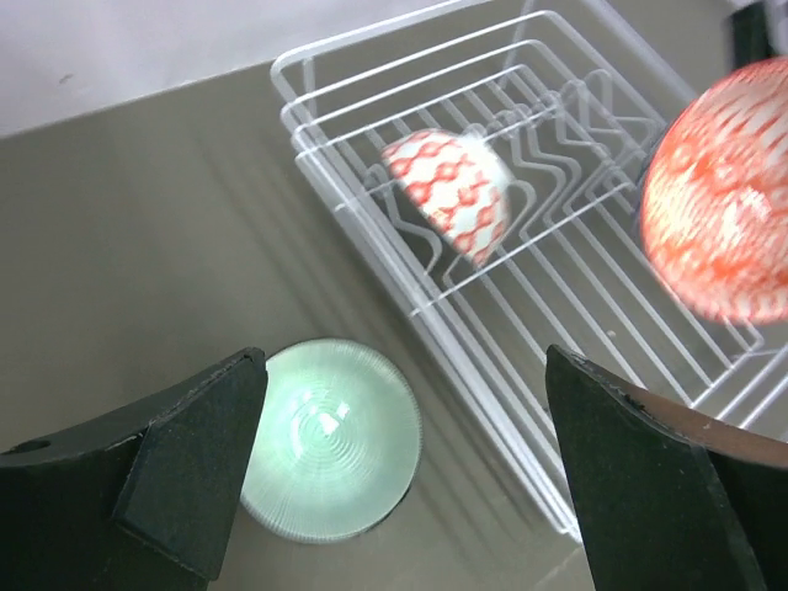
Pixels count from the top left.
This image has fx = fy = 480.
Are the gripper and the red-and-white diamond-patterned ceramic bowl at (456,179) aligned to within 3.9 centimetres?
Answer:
no
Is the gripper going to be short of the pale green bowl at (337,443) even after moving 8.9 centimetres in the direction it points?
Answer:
no
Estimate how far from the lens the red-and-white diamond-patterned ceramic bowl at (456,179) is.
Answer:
Approximately 31.3 centimetres.
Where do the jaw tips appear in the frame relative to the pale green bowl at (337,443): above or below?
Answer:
The jaw tips appear above the pale green bowl at (337,443) in the frame.
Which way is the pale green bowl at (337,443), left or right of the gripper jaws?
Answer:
Left, as far as I can tell.
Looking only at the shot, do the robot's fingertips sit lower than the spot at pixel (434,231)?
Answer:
Yes.
